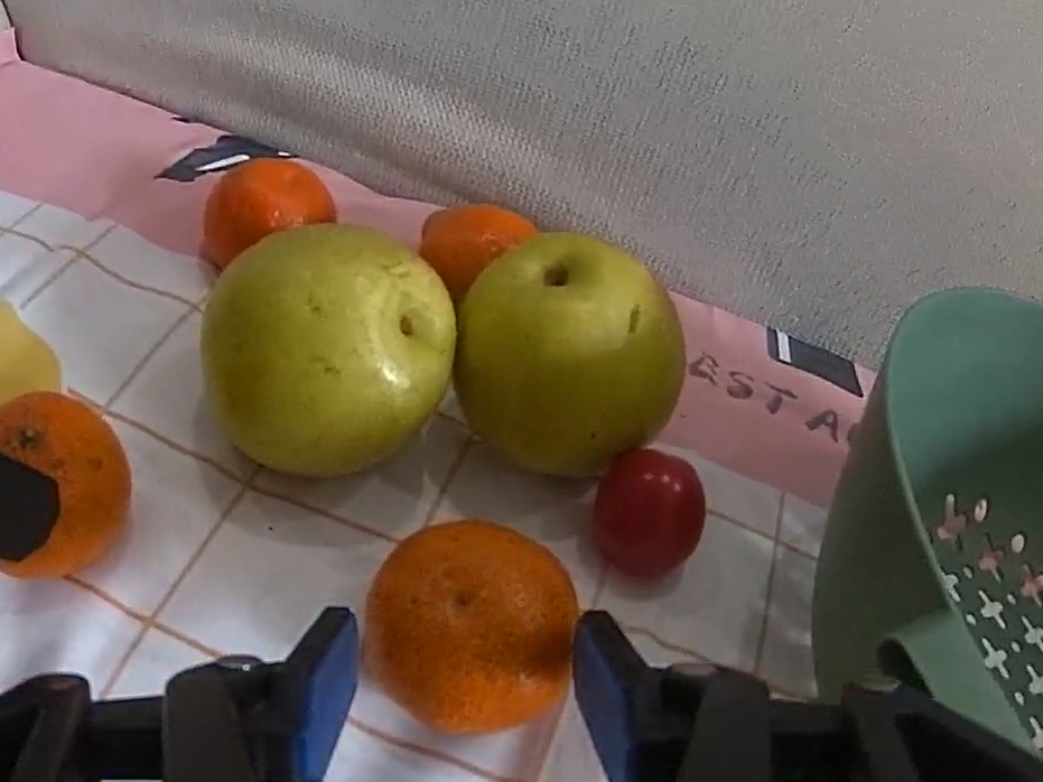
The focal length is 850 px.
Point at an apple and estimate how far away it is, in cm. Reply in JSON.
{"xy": [327, 331], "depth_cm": 18.5}
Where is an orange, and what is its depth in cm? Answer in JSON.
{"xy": [471, 614], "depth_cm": 15.1}
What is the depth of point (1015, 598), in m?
0.242
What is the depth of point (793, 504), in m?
0.252
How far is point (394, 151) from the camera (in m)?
0.360
